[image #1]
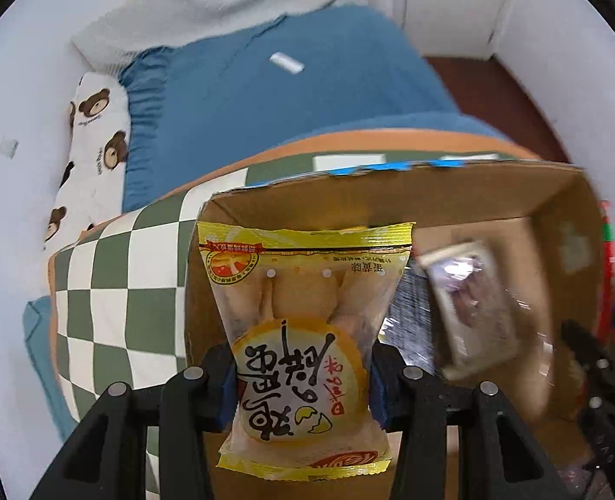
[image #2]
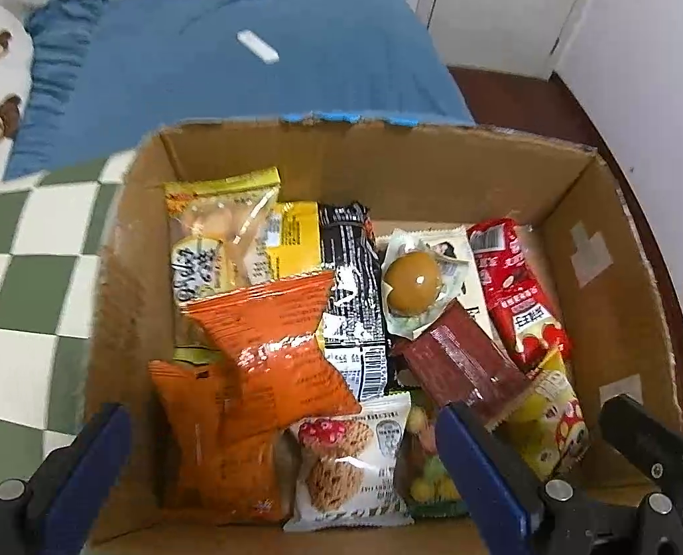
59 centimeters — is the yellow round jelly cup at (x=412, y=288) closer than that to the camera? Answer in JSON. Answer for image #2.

{"result": true}

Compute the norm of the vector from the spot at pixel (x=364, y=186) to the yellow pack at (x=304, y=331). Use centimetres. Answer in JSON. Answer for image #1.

{"result_cm": 10.6}

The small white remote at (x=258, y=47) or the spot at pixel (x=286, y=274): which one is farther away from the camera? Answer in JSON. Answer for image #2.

{"result": "small white remote at (x=258, y=47)"}

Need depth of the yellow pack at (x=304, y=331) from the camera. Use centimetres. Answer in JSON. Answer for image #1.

{"result_cm": 8.6}

